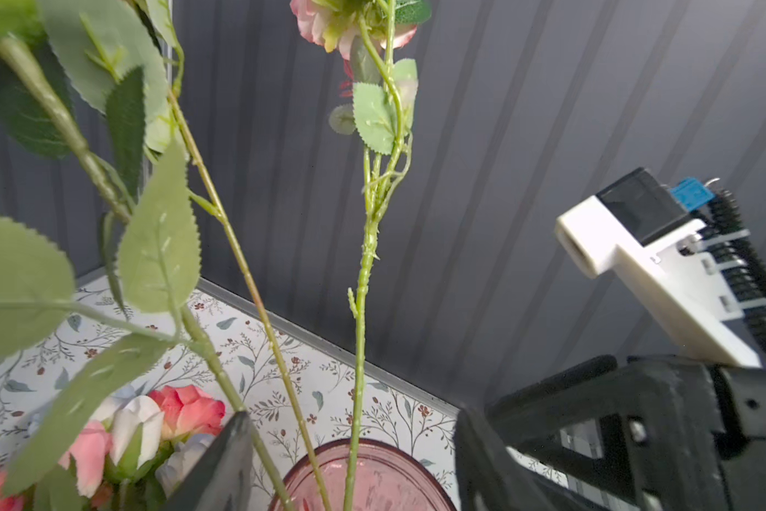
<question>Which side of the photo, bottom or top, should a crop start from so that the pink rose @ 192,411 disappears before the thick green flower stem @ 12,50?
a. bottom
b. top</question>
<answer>a. bottom</answer>
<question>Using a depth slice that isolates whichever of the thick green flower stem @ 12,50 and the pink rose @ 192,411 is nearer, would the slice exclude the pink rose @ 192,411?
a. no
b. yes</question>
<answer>b. yes</answer>
